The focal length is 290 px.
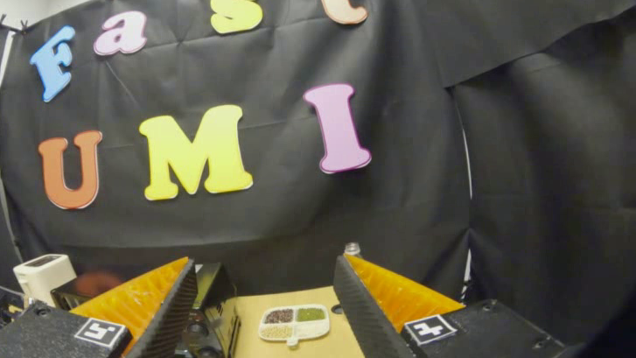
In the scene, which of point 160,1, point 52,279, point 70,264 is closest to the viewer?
point 52,279

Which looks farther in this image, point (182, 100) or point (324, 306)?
point (182, 100)

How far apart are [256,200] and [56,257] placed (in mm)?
766

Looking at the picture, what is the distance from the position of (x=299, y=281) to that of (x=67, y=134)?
100.7 cm

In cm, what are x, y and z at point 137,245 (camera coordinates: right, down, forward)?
(-56.6, 26.5, 75.6)

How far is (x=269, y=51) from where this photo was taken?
33.90 inches

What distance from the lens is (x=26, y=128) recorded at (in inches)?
23.77

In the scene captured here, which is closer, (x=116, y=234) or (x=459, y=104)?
(x=116, y=234)

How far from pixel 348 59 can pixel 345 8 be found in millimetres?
262

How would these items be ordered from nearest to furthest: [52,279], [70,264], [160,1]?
1. [52,279]
2. [70,264]
3. [160,1]

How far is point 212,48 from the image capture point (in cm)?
82.3

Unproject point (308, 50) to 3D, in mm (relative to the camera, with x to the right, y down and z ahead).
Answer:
(-17, -494, 872)

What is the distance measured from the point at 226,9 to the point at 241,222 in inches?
34.53

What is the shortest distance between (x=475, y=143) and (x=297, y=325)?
806 millimetres

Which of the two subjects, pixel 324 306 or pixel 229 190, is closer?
pixel 324 306

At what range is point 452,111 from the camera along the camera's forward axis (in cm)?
92.0

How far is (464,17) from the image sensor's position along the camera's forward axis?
2.247 feet

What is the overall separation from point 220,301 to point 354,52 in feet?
3.043

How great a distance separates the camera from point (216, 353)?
39.2cm

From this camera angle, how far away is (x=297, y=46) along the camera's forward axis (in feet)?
2.843

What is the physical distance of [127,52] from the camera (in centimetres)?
75.9

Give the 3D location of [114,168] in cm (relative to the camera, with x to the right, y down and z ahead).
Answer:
(-66.6, -2.3, 75.3)

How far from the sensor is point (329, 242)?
0.886m
